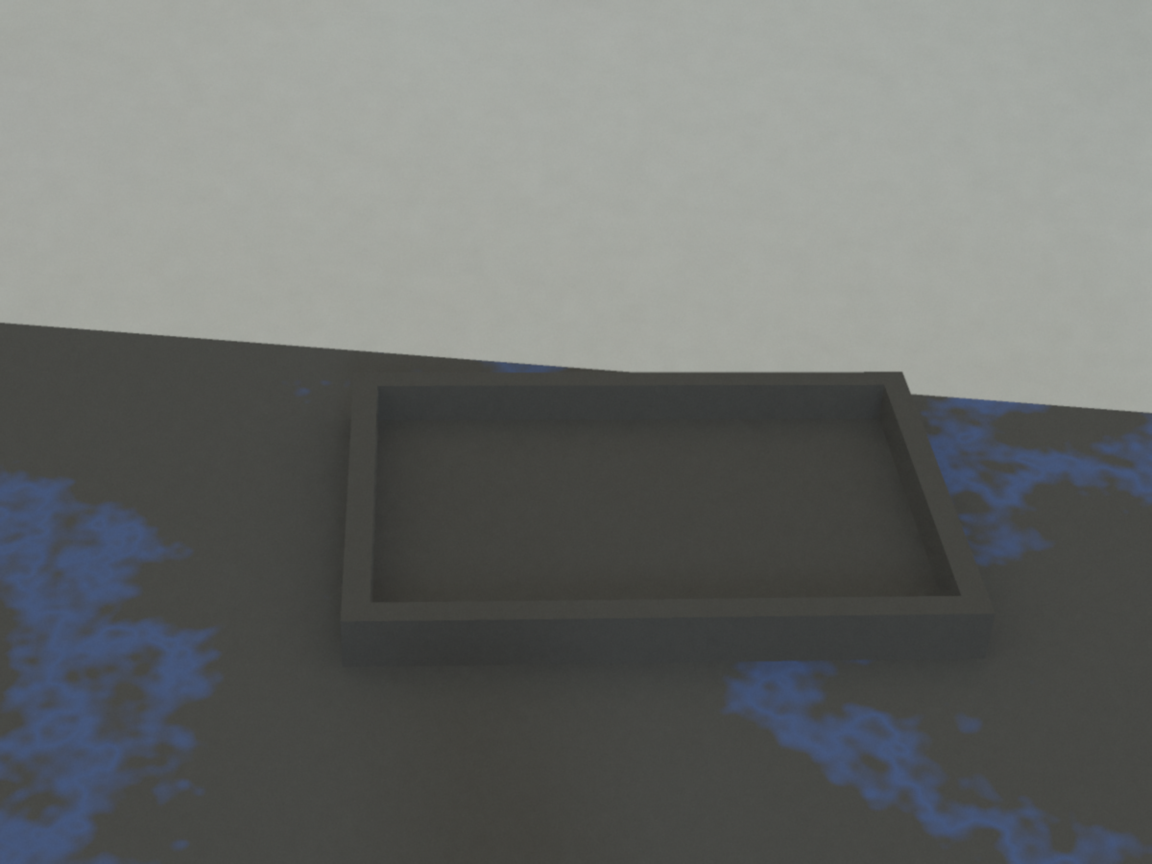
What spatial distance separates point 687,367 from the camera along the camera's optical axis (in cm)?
235.1

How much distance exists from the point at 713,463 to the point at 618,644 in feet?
0.31

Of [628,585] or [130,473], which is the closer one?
[628,585]

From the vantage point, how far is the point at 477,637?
49.1 cm

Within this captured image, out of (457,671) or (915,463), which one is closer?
(457,671)

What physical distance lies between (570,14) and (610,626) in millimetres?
2879

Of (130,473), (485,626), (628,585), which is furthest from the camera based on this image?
(130,473)

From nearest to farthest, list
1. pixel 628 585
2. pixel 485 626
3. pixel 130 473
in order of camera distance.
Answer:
pixel 485 626, pixel 628 585, pixel 130 473

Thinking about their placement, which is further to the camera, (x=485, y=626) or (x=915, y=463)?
(x=915, y=463)

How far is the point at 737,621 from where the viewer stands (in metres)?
0.49

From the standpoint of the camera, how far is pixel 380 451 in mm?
568

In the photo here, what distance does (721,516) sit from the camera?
0.55 m

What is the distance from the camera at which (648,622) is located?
49.2 centimetres

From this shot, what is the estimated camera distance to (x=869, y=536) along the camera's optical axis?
544 mm

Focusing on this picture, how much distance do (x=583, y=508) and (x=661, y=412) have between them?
54mm

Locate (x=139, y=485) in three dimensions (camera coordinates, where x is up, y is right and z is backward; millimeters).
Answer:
(-16, -129, -555)

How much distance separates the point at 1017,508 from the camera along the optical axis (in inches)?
22.19

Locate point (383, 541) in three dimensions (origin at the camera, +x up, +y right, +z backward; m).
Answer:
(-0.031, -0.055, -0.533)

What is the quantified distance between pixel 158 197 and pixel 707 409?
2.19 metres

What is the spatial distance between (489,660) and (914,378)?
6.277ft

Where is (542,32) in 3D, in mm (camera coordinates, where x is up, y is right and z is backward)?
(681, -56, -3196)

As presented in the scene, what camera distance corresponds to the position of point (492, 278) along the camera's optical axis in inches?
98.80

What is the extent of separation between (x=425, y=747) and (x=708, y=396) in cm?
16.6
